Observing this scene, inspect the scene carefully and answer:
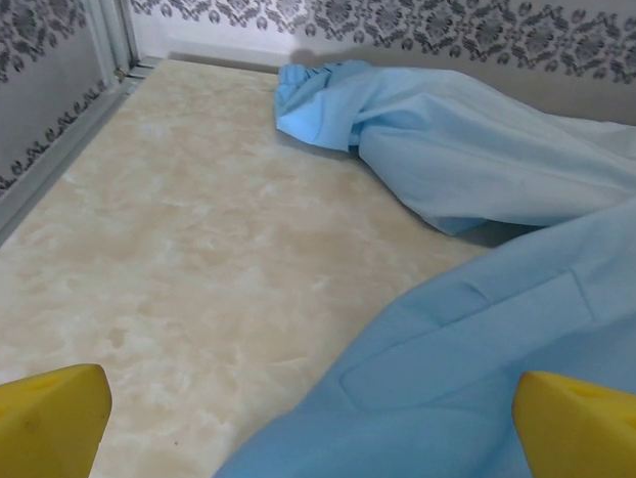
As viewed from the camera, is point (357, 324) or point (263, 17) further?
point (263, 17)

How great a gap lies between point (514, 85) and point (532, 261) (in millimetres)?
356

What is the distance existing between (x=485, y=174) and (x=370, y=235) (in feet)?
0.322

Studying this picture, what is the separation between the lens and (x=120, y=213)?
31.3cm

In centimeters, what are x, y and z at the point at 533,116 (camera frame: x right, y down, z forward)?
(18.3, -10.4, 34.5)

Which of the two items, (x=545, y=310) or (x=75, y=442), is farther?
(x=545, y=310)

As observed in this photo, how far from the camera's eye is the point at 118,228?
0.990ft

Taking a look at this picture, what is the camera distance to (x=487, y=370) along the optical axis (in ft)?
0.686

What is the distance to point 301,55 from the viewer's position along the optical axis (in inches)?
19.96

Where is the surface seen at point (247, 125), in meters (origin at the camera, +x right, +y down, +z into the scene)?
(-0.072, -0.116, 0.413)

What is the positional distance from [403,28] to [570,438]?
49.5 centimetres

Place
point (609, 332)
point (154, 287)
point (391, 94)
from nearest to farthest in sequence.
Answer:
1. point (609, 332)
2. point (154, 287)
3. point (391, 94)

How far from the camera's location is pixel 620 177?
31.3 centimetres

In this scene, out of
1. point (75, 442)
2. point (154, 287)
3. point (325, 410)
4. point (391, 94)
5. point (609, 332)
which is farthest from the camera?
point (391, 94)

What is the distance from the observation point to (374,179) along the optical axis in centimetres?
37.3

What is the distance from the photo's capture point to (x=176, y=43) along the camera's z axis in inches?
20.00

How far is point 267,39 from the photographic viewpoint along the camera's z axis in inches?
19.55

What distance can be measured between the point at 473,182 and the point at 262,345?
0.198 meters

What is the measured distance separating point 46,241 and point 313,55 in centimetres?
37.2

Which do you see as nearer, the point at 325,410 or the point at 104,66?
the point at 325,410

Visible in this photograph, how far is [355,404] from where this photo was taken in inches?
7.48

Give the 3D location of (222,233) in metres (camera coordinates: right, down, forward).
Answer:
(-0.074, -0.004, 0.309)
